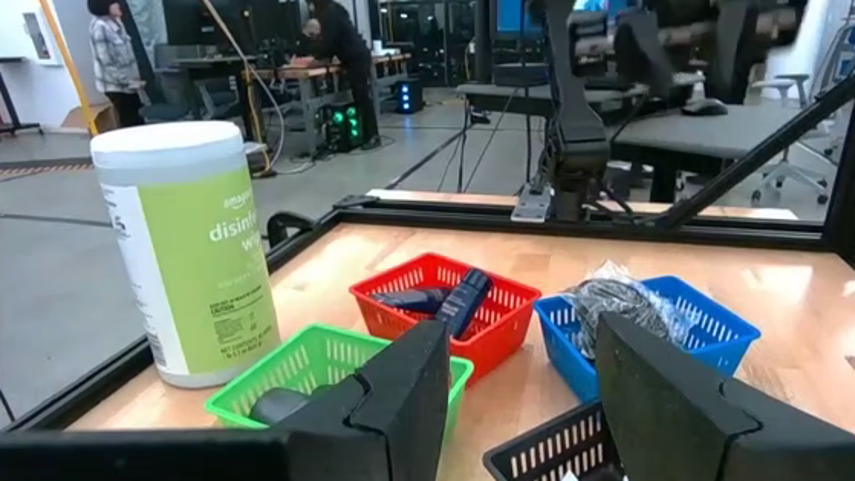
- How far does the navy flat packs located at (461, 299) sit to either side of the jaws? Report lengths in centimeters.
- Left: 2.5 cm
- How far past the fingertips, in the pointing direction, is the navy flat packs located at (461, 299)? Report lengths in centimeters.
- Around 33.2 cm
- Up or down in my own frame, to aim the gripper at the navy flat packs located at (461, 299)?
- Down
